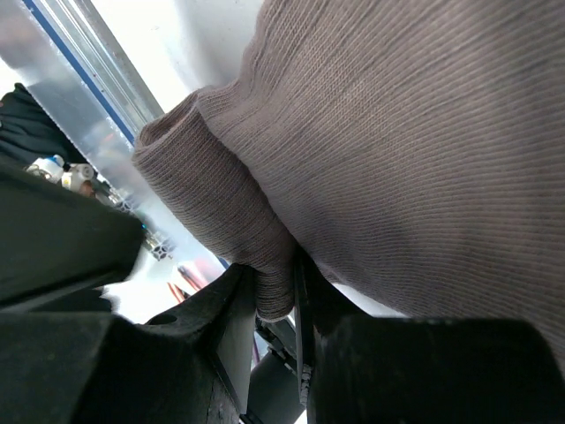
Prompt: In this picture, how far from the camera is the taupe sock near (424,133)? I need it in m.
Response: Maybe 0.062 metres.

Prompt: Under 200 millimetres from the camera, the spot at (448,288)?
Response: Yes.

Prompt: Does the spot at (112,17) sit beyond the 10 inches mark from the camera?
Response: No.

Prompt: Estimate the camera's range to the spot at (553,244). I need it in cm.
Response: It's roughly 5.8 centimetres from the lens.

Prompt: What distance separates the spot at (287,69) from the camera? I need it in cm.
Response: Its depth is about 7.3 centimetres.

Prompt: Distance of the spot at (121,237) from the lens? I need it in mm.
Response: Around 69 millimetres.

